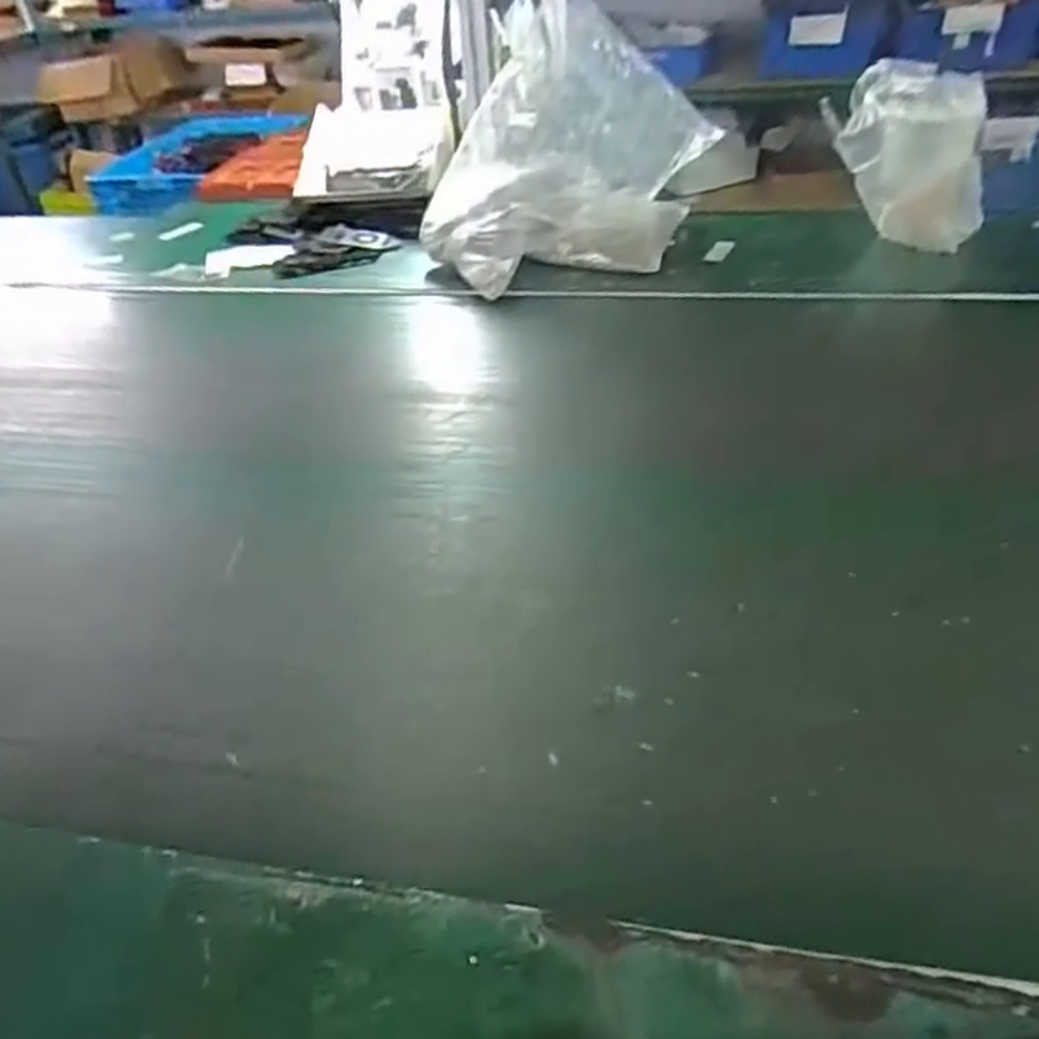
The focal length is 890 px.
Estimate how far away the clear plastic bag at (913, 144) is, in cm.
107.2
